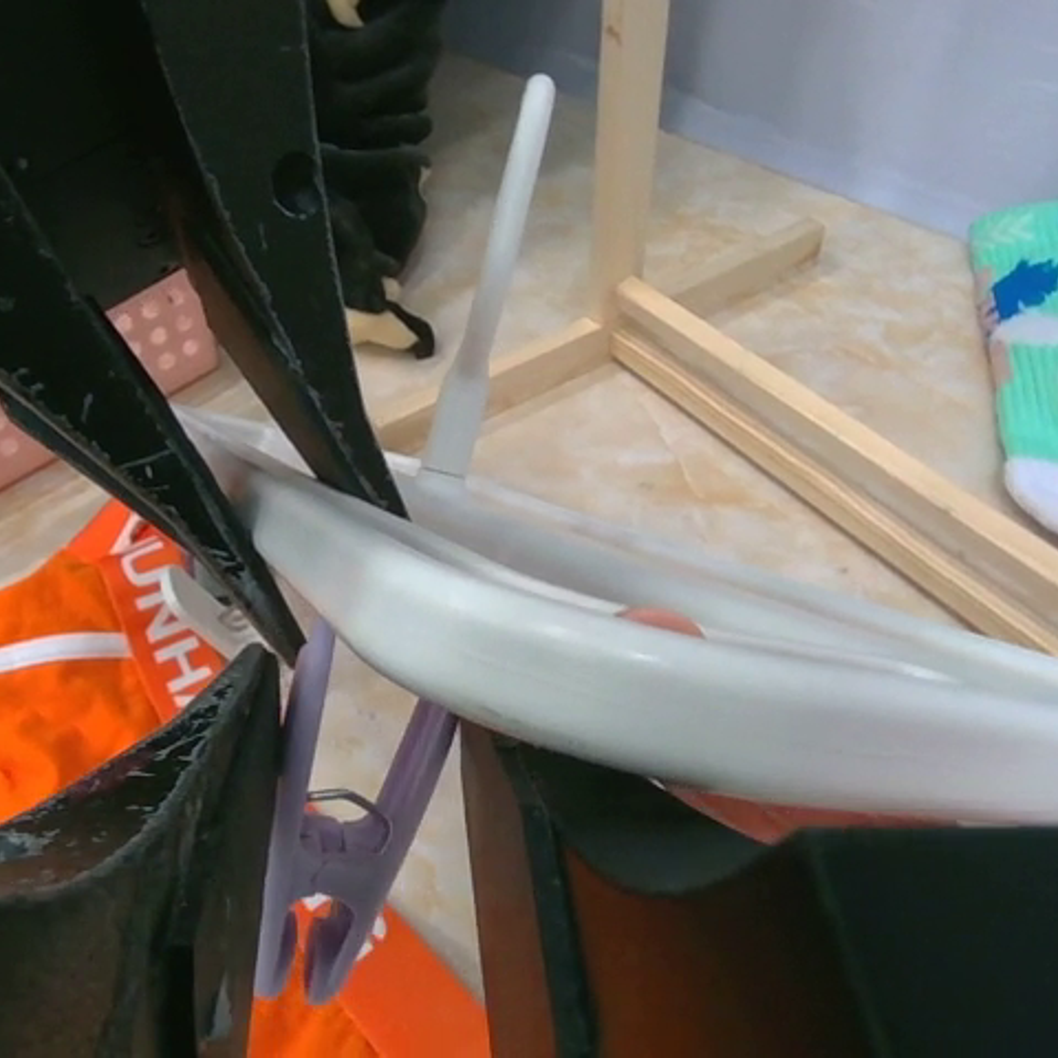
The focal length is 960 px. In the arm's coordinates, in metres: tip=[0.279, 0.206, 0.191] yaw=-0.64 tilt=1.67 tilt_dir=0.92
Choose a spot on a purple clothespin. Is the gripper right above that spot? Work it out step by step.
Purple clothespin: at (333, 860)
Where the gripper would land: (376, 666)
Error right in the image ≈ -0.008 m
Error up in the image ≈ -0.023 m
Image right, in the arm's axes = (cos(yaw), sin(yaw)) = (cos(-0.64), sin(-0.64)) = (0.802, -0.597)
Image up, in the arm's axes = (-sin(yaw), cos(yaw)) = (0.597, 0.802)
Move = error right · image right + error up · image up = -0.008 · (0.802, -0.597) + (-0.023) · (0.597, 0.802) = (-0.020, -0.014) m
New position = tip + move = (0.279, 0.206) + (-0.020, -0.014) = (0.259, 0.192) m
Distance to move = √((-0.020)² + (-0.014)²) = 0.024 m
Lined up (within 0.02 m)? 0.024 ≥ 0.02, so no
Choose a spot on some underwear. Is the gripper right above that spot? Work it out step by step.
Underwear: at (20, 682)
Where the gripper would land: (376, 666)
Error right in the image ≈ -0.142 m
Error up in the image ≈ 0.114 m
Image right, in the arm's axes = (cos(yaw), sin(yaw)) = (cos(-0.64), sin(-0.64)) = (0.802, -0.597)
Image up, in the arm's axes = (-sin(yaw), cos(yaw)) = (0.597, 0.802)
Move = error right · image right + error up · image up = -0.142 · (0.802, -0.597) + 0.114 · (0.597, 0.802) = (-0.046, 0.176) m
New position = tip + move = (0.279, 0.206) + (-0.046, 0.176) = (0.233, 0.382) m
Distance to move = √((-0.046)² + 0.176²) = 0.182 m
Lined up (within 0.02 m)? 0.182 ≥ 0.02, so no
